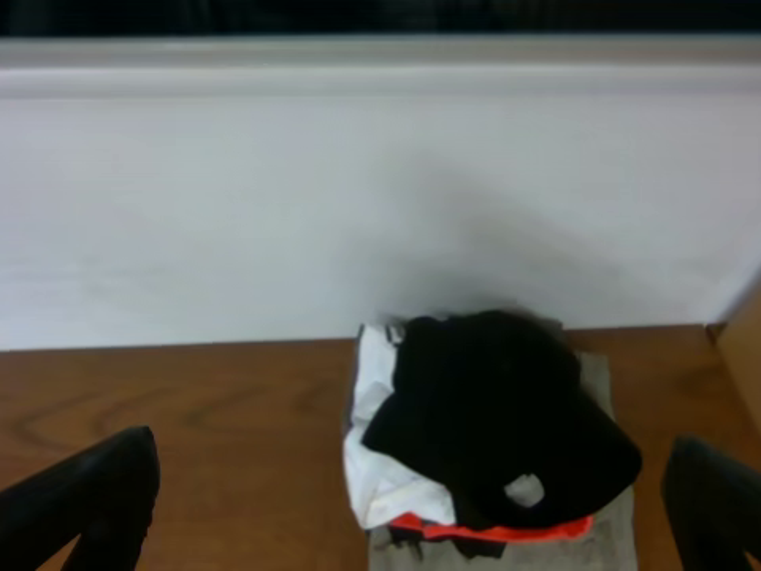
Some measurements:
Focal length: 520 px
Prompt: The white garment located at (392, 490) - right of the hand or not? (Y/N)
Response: N

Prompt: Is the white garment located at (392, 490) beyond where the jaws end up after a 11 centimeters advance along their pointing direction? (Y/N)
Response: Y

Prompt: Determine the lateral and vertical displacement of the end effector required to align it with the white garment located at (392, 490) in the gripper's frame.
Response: left 1.8 centimeters; down 29.1 centimeters

